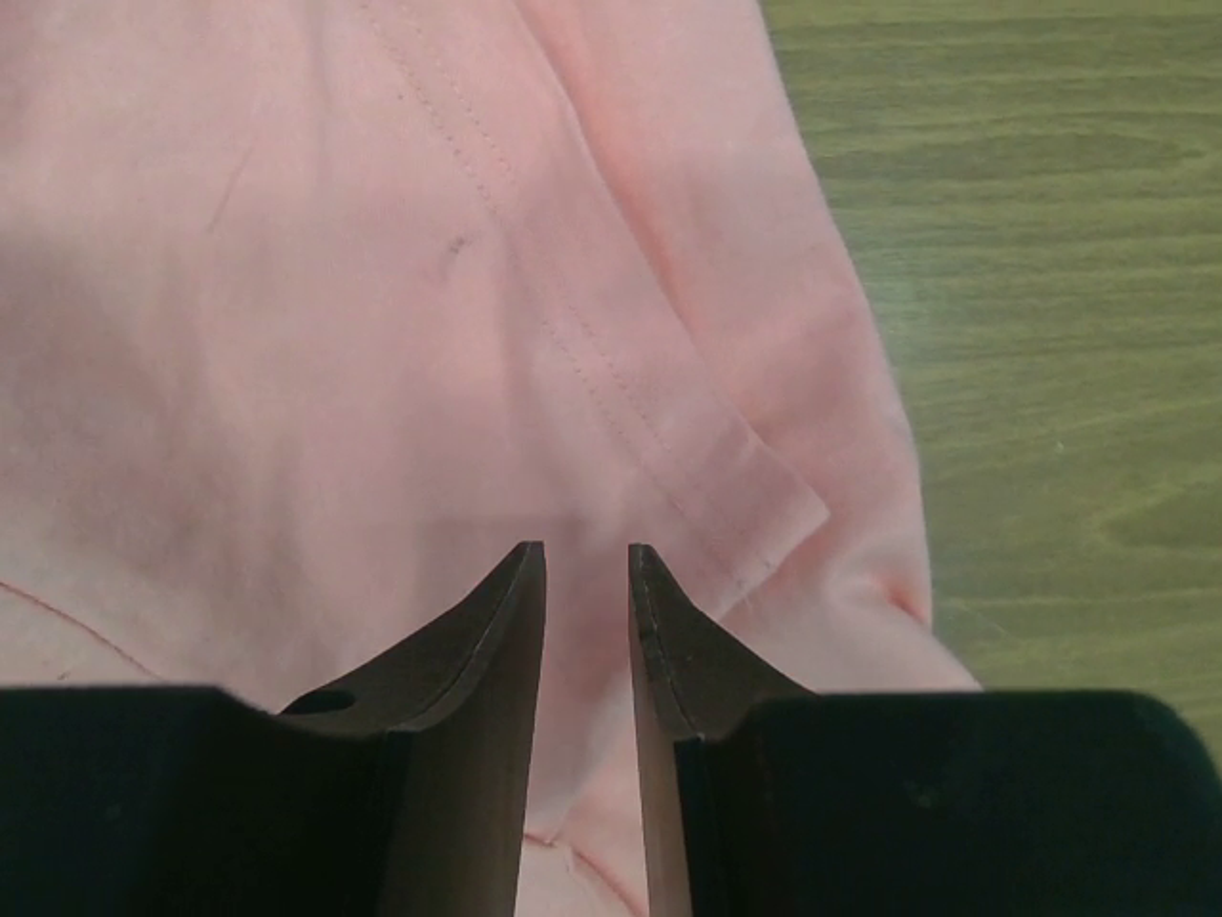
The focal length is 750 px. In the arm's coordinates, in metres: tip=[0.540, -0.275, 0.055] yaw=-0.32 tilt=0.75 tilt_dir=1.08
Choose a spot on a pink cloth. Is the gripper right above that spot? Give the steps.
Pink cloth: pixel (388, 291)
Where the gripper would land: (573, 539)
Offset right in the image ≈ -0.039 m
Offset up in the image ≈ 0.054 m
Image right, in the arm's axes = (cos(yaw), sin(yaw)) = (cos(-0.32), sin(-0.32)) = (0.949, -0.315)
Image up, in the arm's axes = (-sin(yaw), cos(yaw)) = (0.315, 0.949)
Move = offset right * image right + offset up * image up = -0.039 * (0.949, -0.315) + 0.054 * (0.315, 0.949) = (-0.020, 0.064) m
New position = tip + move = (0.540, -0.275) + (-0.020, 0.064) = (0.520, -0.211) m
Length of the move = sqrt((-0.020)^2 + 0.064^2) = 0.067 m
Lined up (within 0.02 m)? 0.067 >= 0.02, so no
